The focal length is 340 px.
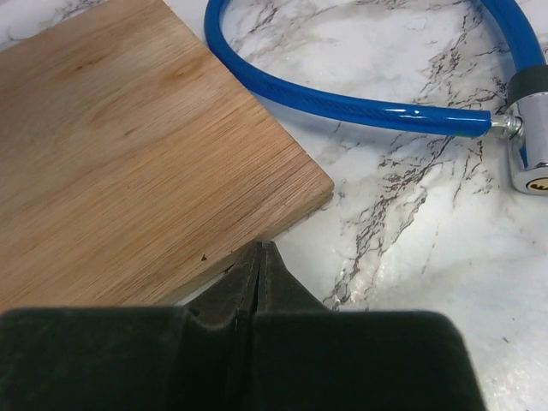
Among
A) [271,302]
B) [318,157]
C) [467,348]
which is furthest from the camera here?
[318,157]

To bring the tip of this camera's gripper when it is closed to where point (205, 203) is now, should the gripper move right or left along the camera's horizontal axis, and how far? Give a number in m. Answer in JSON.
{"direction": "left", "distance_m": 0.026}

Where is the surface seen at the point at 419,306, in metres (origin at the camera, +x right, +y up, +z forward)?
(0.058, -0.040, 0.134)

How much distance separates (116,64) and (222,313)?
0.613 feet

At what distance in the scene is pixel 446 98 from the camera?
18.2 cm

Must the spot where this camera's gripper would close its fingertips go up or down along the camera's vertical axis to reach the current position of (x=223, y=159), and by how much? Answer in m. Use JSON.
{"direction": "up", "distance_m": 0.043}

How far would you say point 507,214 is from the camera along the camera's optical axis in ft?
0.488

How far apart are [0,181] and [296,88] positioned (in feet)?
0.522

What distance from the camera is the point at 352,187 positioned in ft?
0.532

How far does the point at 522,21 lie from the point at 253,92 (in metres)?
0.153

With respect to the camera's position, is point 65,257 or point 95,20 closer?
point 65,257

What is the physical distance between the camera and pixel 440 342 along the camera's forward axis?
32mm

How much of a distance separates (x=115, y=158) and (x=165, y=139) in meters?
0.027

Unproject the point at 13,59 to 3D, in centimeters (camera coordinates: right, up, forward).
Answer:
(-16.7, 9.4, 21.1)

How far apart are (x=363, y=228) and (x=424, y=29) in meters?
0.144

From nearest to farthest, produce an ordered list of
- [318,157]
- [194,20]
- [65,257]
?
[65,257] → [318,157] → [194,20]

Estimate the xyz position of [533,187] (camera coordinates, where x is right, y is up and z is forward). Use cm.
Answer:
(11.3, 0.9, 14.6)

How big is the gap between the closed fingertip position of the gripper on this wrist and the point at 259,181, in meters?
0.032

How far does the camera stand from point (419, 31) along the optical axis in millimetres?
209

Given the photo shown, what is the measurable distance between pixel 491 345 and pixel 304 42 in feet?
0.628

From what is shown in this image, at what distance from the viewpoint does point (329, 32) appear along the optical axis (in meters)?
0.216

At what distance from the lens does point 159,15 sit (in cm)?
22.0

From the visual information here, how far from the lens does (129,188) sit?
161mm

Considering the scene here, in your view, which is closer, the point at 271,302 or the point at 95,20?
the point at 271,302

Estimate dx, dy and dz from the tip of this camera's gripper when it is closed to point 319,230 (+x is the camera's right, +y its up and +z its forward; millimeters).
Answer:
(26, 9, 4)

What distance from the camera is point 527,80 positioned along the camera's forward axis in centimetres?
15.8

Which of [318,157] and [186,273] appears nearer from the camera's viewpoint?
[186,273]
